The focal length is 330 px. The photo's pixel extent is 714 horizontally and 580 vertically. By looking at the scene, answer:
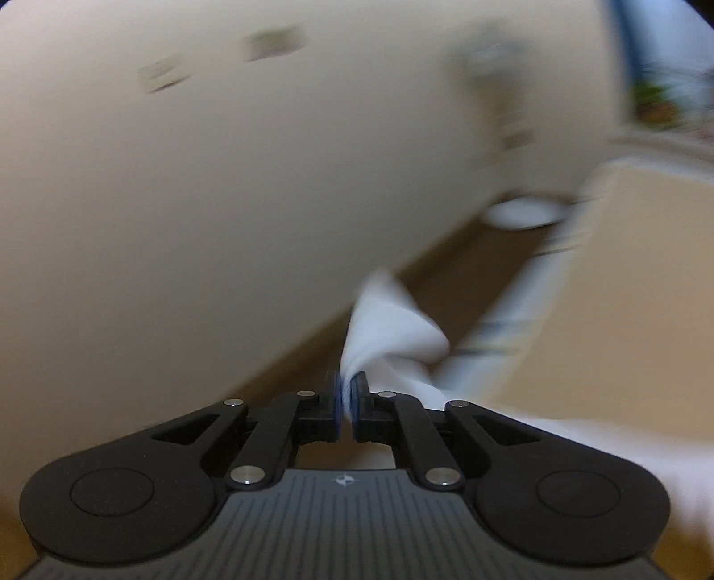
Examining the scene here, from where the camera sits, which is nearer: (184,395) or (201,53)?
(201,53)

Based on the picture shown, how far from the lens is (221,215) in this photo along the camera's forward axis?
1.013 meters

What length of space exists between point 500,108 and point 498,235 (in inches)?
28.81

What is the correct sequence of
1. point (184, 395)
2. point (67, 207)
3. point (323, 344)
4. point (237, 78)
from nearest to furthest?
point (67, 207) → point (237, 78) → point (184, 395) → point (323, 344)

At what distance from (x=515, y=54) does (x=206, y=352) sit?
1889mm

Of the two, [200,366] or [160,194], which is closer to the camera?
[160,194]

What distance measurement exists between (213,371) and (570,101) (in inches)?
85.91

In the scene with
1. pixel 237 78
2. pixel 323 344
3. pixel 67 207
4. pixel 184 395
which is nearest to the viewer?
pixel 67 207

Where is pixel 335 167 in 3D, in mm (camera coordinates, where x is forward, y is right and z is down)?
(1220, -48, -501)

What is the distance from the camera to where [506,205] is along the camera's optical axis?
1859 millimetres

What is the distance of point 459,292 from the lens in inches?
57.36

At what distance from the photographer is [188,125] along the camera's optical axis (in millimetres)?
839

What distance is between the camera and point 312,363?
1.411m

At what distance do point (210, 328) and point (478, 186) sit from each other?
1.596m

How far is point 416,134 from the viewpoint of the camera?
1413 mm

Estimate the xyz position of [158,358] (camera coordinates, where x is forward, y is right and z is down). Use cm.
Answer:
(100.9, -65.4, 20.8)

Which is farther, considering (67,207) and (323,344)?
(323,344)

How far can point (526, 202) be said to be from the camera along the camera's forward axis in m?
1.810

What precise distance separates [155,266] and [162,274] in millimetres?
34

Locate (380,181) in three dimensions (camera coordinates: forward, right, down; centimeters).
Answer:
(138.0, 13.8, -50.4)

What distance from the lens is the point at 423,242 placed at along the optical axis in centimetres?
166.6

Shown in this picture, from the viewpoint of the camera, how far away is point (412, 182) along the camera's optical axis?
58.71 inches

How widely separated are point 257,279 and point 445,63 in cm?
140.7
